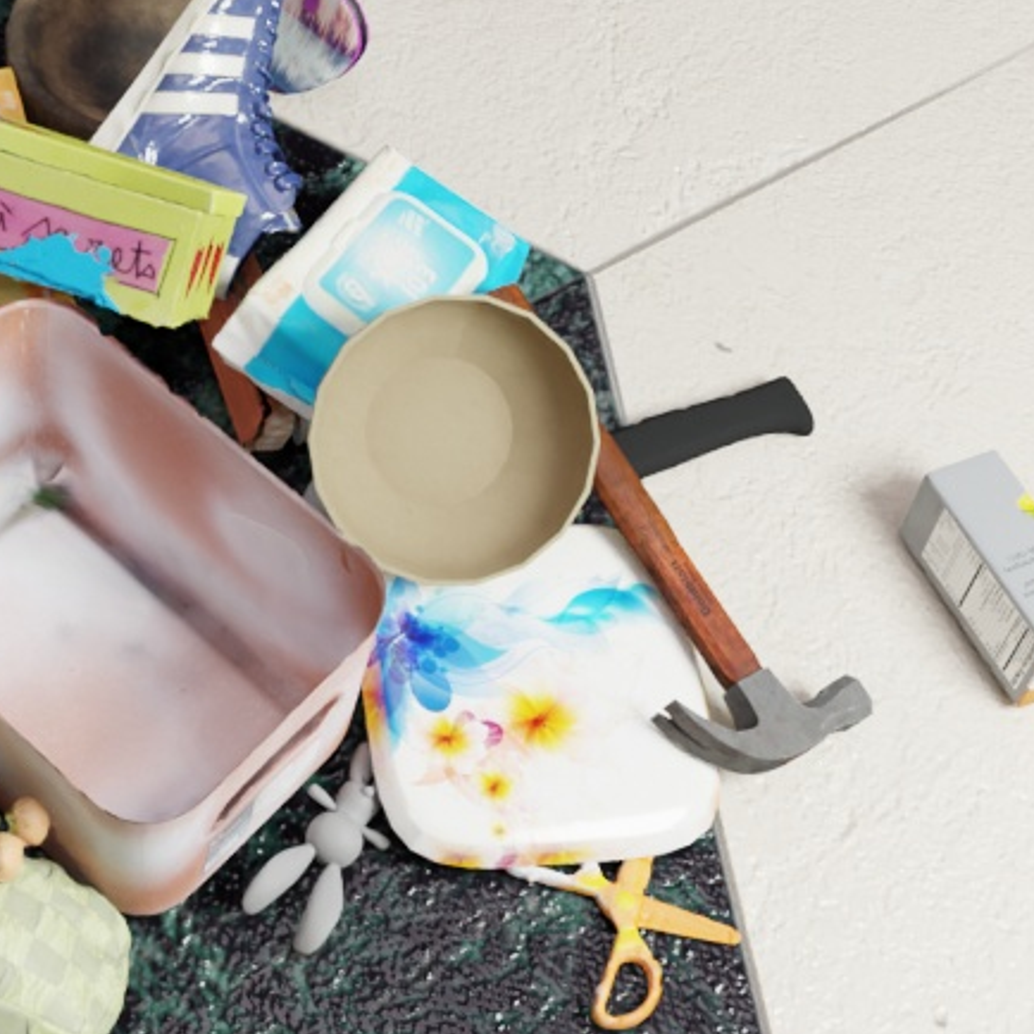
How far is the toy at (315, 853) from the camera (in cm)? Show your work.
Edges: (364, 746), (260, 914)
True size ~ 9.9 cm
Apparent size = sqrt((364 - 260)**2 + (914 - 746)**2) = 198 px
Focal length ~ 2190 px
Distance from the camera = focal length * true size / apparent size = 2190 * 9.9 / 198 = 109.5 cm
